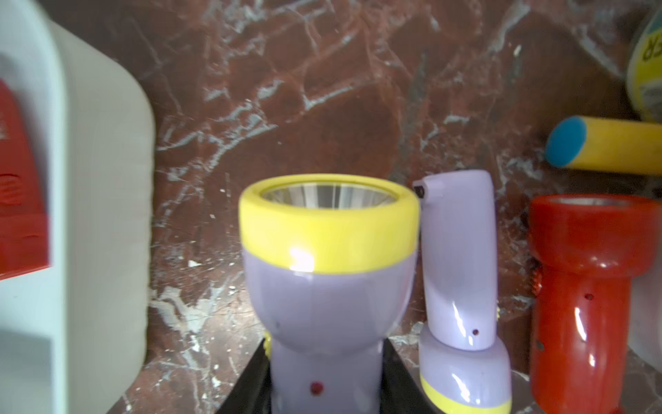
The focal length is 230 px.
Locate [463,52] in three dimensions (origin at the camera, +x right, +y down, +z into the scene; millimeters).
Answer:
(85, -88, 141)

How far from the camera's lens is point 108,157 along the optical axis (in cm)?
11.8

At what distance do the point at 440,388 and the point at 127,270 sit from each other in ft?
0.633

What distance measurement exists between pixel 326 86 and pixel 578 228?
0.151m

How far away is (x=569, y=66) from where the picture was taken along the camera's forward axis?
137mm

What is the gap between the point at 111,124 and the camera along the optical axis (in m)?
0.118

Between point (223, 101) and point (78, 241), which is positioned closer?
point (78, 241)

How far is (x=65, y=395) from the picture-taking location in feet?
0.358

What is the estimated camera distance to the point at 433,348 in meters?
0.128

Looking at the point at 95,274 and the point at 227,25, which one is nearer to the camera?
the point at 95,274

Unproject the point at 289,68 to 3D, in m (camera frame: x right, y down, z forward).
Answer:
(-0.022, -0.084, 0.149)

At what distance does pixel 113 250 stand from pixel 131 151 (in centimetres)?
5.3

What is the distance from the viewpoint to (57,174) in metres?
0.096

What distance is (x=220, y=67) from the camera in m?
0.152

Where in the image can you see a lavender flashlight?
(327,286)

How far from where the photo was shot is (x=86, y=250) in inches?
4.33

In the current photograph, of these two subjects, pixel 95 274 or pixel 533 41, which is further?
pixel 533 41

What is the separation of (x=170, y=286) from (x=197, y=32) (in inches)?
6.50
